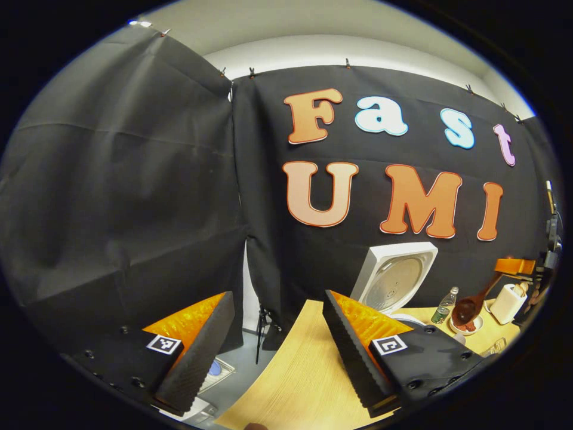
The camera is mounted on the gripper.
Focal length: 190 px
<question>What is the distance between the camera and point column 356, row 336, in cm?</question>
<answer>About 7.9 cm.</answer>
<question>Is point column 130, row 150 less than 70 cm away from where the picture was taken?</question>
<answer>yes</answer>
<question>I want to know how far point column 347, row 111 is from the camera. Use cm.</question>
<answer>Maybe 67.6 cm.</answer>
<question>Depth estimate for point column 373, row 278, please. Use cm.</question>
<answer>Close to 33.8 cm.</answer>
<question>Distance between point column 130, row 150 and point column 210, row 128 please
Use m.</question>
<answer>I get 0.414 m.</answer>
